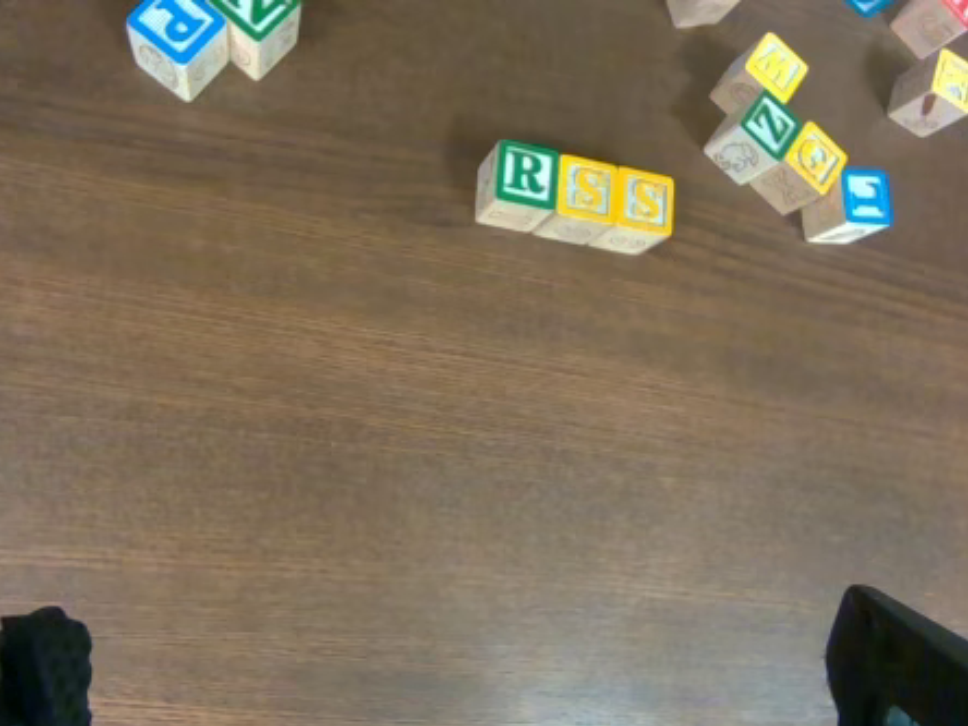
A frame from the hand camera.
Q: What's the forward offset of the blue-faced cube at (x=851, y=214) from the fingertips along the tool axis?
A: Estimated 12.1 in.
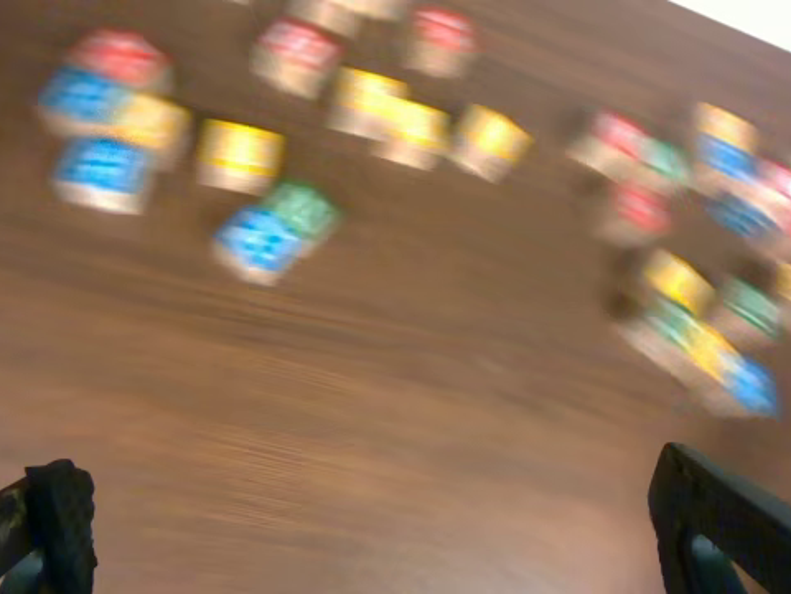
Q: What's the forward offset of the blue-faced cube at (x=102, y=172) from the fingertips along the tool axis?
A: Estimated 9.0 in.
